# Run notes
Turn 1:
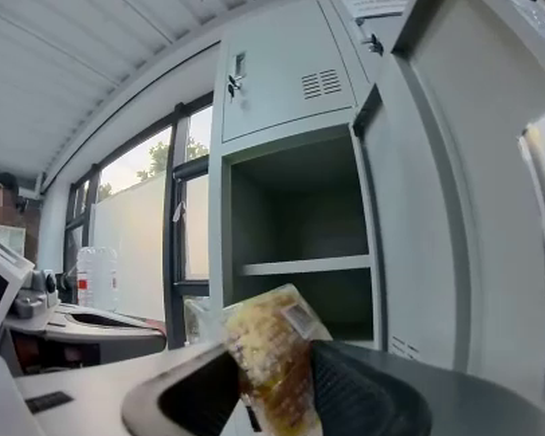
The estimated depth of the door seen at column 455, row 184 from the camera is 0.123 m.
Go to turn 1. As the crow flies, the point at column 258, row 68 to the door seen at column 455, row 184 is 0.448 m.
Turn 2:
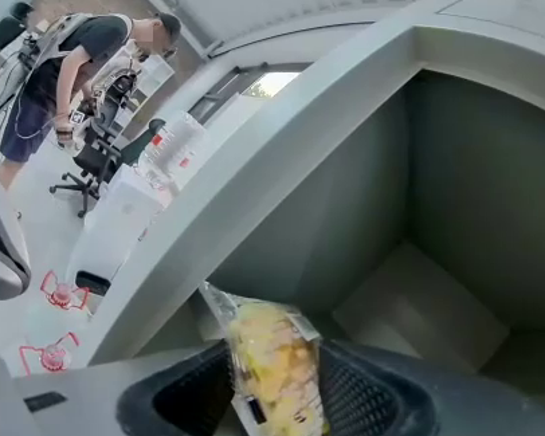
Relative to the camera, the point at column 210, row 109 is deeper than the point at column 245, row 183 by 2.440 m.
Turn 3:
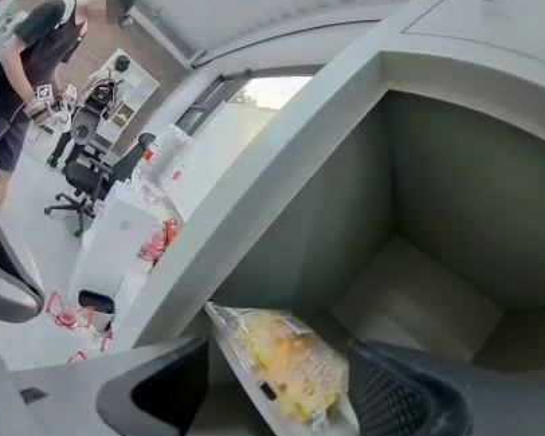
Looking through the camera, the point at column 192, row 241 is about 0.111 m away.
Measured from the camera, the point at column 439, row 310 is 0.299 m away.
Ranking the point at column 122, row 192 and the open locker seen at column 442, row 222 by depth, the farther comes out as the point at column 122, row 192.
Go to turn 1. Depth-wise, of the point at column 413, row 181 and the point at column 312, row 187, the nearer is the point at column 413, row 181.
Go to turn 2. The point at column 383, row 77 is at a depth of 0.088 m.
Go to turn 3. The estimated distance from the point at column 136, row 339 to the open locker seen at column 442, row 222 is 0.334 m.
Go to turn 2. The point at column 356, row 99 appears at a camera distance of 0.089 m.
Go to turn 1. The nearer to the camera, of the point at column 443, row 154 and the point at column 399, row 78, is the point at column 443, row 154.
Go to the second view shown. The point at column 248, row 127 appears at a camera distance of 0.096 m.
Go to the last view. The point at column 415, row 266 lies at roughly 0.361 m from the camera.
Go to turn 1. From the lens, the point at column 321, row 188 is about 0.638 m away.
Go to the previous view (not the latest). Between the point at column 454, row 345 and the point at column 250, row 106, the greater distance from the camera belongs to the point at column 250, row 106.
